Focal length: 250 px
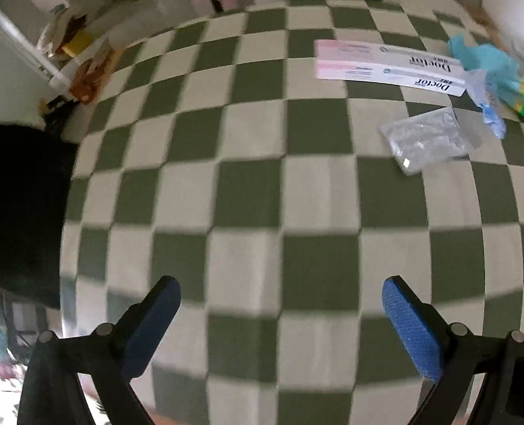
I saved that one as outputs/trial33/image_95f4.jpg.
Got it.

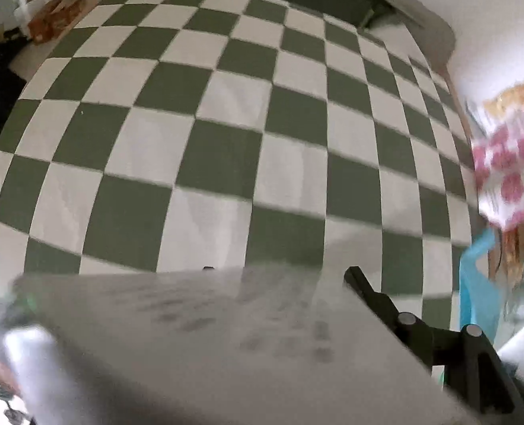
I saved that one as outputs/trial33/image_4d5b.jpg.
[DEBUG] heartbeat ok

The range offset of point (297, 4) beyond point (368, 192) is 482 millimetres.
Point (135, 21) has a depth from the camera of 268 millimetres.
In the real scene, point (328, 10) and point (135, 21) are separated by 876 millimetres, point to point.
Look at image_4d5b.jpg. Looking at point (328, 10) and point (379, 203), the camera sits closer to point (379, 203).
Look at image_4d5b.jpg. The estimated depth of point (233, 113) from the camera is 263 millimetres.
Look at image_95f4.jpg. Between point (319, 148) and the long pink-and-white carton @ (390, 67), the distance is 154 millimetres.
